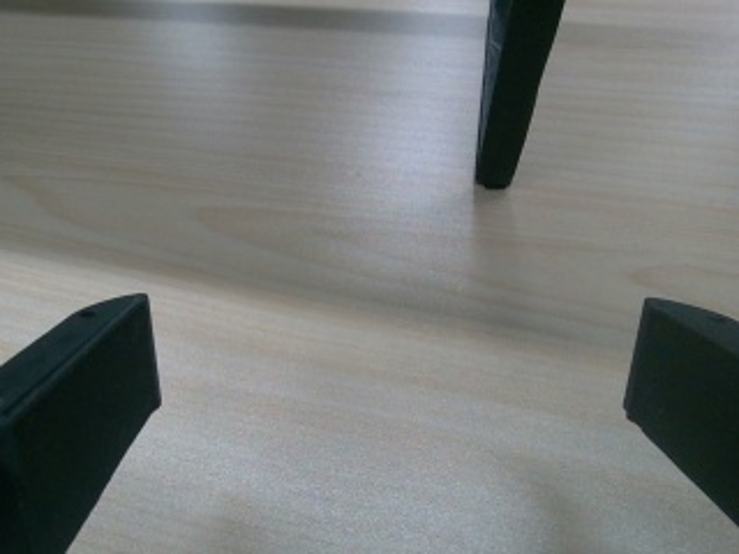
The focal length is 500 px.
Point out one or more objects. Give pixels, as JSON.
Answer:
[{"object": "black shelf leg", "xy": [513, 88]}]

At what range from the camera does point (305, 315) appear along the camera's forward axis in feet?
0.483

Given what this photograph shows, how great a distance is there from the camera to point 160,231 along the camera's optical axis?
0.171 metres

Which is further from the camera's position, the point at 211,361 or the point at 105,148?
the point at 105,148

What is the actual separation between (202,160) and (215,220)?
0.038 m

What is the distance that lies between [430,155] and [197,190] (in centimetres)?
9.0

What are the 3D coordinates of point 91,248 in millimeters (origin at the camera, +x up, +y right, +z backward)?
(10, -96, -167)

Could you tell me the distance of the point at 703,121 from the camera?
0.208 meters

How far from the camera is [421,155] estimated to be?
0.197 meters

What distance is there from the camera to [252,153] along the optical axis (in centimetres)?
20.0

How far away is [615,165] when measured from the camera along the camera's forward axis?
0.190 meters

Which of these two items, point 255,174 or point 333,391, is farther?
point 255,174

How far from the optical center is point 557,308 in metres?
0.147

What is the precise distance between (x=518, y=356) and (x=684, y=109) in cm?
14.9

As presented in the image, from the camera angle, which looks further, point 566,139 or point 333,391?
point 566,139

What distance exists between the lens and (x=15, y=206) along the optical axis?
0.182 meters

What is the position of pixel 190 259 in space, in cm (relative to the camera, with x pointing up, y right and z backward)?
(0.6, -5.9, -16.2)

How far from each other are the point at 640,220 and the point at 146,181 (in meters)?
0.178
